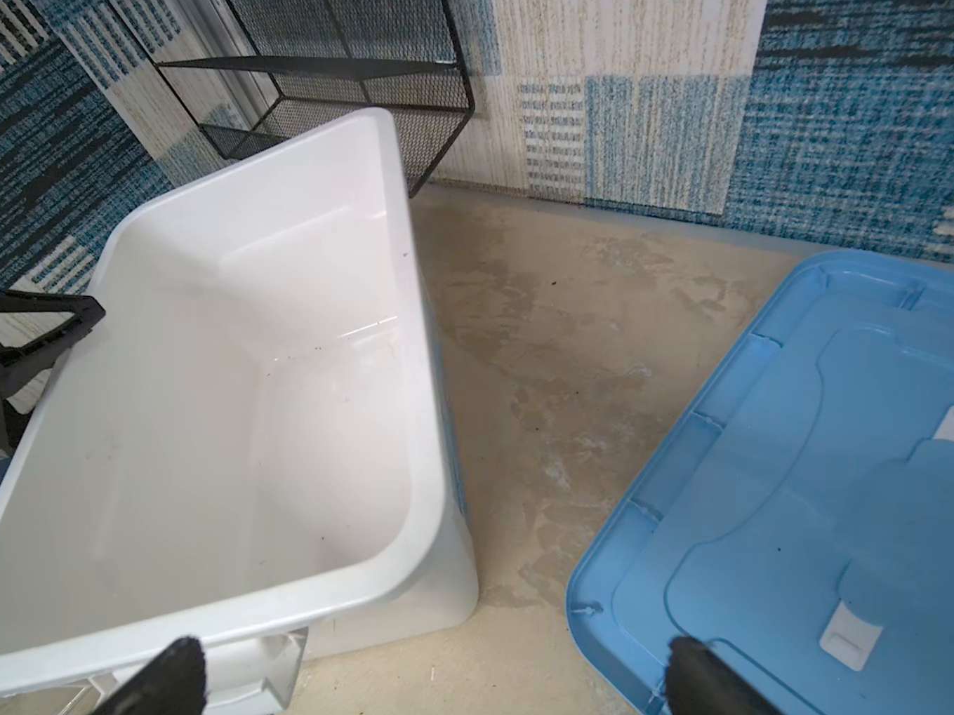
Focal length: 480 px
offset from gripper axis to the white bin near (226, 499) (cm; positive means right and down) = -16.0, 14.3
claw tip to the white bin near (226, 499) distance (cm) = 32.0
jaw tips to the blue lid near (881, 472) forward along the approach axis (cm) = 16.4
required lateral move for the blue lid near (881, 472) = right
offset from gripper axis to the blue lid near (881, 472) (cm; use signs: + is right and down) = 26.1, 7.1
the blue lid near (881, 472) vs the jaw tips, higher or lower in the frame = higher
